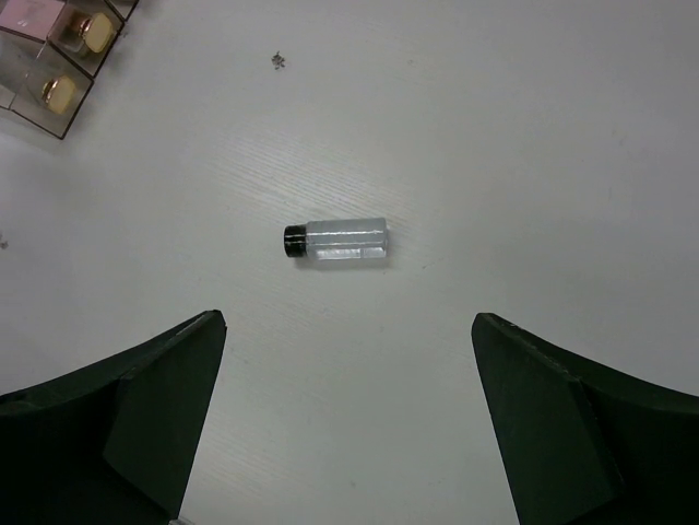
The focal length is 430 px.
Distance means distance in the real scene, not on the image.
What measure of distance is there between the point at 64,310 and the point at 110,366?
408 millimetres

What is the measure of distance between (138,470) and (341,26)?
46.6 centimetres

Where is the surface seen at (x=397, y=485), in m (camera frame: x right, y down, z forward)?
(0.042, 0.184, 0.351)

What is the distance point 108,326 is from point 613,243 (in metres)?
0.472

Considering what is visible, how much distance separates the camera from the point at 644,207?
0.368 meters

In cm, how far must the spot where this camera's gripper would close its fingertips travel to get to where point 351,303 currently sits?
24.0

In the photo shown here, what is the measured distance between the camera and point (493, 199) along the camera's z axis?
390mm

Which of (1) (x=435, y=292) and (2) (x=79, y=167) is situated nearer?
(1) (x=435, y=292)

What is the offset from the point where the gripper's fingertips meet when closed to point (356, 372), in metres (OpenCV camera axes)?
(0.009, 0.076, 0.226)

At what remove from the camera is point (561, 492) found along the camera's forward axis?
87mm

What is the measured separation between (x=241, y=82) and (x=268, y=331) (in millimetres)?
265

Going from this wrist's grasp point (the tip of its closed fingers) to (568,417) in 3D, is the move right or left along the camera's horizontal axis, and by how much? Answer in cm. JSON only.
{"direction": "right", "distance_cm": 4.4}

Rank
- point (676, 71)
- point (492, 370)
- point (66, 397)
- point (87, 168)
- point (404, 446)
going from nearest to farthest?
point (66, 397) → point (492, 370) → point (404, 446) → point (676, 71) → point (87, 168)

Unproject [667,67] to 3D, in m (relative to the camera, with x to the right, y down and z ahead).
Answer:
(0.296, -0.178, 0.391)

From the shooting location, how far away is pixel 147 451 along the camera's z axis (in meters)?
0.095

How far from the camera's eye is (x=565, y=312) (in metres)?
0.360

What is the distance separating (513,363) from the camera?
0.365 feet

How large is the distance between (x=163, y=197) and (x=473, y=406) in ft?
1.172

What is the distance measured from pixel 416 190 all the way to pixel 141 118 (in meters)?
0.309

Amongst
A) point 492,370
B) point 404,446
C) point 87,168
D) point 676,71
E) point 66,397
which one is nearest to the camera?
point 66,397

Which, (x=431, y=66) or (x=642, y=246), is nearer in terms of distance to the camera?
(x=642, y=246)

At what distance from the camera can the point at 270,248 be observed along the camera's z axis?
1.349 ft

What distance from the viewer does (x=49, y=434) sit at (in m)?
0.064

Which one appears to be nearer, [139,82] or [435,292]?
[435,292]

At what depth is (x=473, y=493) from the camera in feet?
1.120

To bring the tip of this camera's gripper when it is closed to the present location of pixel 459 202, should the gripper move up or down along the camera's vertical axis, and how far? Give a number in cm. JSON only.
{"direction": "up", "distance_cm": 7.4}

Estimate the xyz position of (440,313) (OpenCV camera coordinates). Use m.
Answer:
(0.083, 0.046, 0.375)
